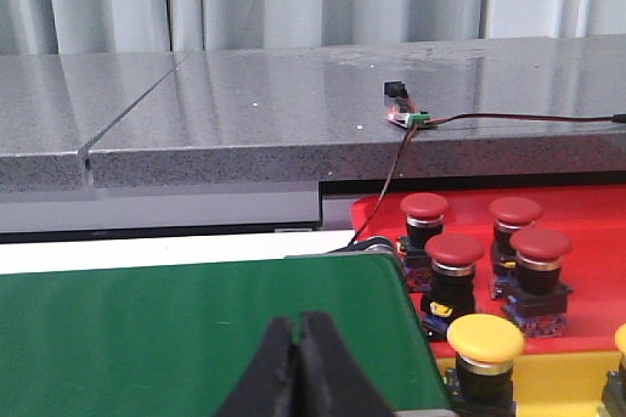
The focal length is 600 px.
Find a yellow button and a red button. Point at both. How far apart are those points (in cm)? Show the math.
Yellow button: at (484, 338), depth ≈ 30.8 cm
Red button: at (449, 248), depth ≈ 39.8 cm
Gap across the image ≈ 3.9 cm
Depth gap = 39.8 − 30.8 = 9.0 cm
Total distance = √(gap across the image² + depth gap²) = √(3.9² + 9.0²) = 9.8 cm
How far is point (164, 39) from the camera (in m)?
1.185
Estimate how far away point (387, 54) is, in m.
1.046
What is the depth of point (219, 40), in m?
1.181
